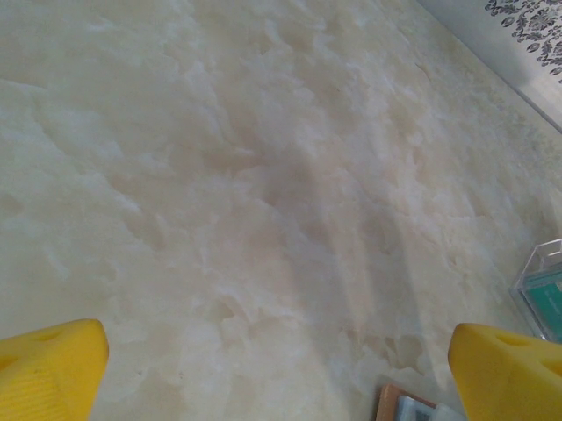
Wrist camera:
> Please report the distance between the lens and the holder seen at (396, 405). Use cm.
23.7
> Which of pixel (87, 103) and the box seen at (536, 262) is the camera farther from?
box seen at (536, 262)
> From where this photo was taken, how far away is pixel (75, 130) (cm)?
19.0
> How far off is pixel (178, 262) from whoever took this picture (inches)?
7.7
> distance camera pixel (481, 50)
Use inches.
19.5
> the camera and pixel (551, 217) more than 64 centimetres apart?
no
